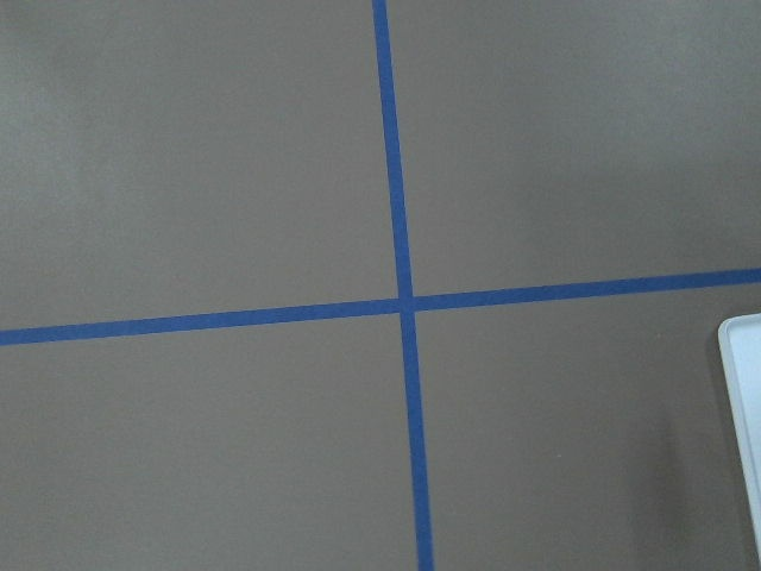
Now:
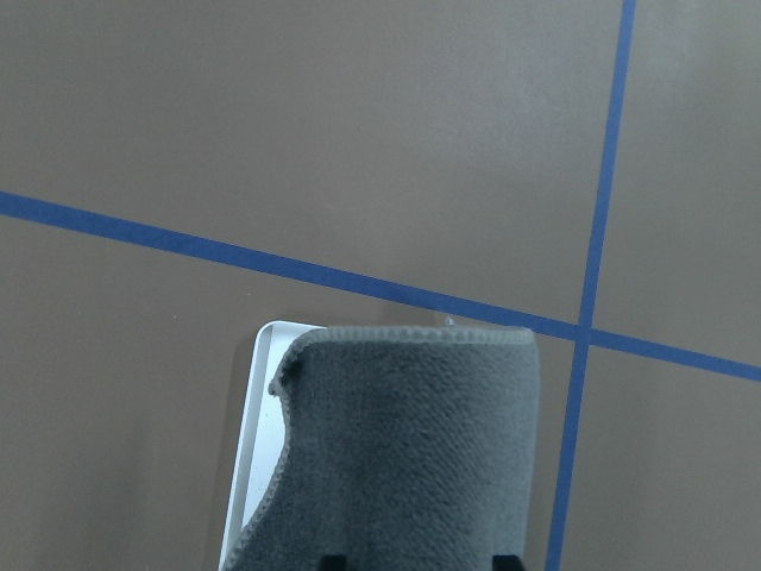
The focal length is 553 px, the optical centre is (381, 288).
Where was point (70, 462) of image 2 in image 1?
[631, 446]
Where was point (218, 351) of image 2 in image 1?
[695, 351]
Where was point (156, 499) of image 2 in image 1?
[692, 461]
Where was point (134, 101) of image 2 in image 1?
[585, 201]
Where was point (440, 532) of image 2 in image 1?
out of view
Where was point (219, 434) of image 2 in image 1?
[717, 408]
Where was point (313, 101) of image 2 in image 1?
[694, 156]
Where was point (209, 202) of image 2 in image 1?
[653, 251]
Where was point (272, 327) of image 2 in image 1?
[728, 324]
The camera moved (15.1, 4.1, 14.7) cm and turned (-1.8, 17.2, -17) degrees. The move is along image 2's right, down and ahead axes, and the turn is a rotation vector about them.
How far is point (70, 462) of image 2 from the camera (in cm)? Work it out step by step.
In image 1: (631, 446)
Lens distortion: small
With the camera's turn undone = (631, 446) rotated by (1.8, -17.2, 17) degrees = (402, 455)
Shift in x = 402 - 70 = 332 px
Pixels from centre = 402 - 381 = 21 px
Depth = (focal length * move right - pixels from centre * move ahead) / shift = (553 * 15.1 - 21 * 14.7) / 332 = (8350.3 - 308.7) / 332 = 8041.6 / 332 = 24.2 cm
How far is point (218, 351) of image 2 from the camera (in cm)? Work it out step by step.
In image 1: (695, 351)
Lens distortion: small
With the camera's turn undone = (695, 351) rotated by (1.8, -17.2, 17) degrees = (479, 384)
Shift in x = 479 - 218 = 261 px
Pixels from centre = 479 - 381 = 98 px
Depth = (focal length * move right - pixels from centre * move ahead) / shift = (553 * 15.1 - 98 * 14.7) / 261 = (8350.3 - 1440.6) / 261 = 6909.7 / 261 = 26.5 cm
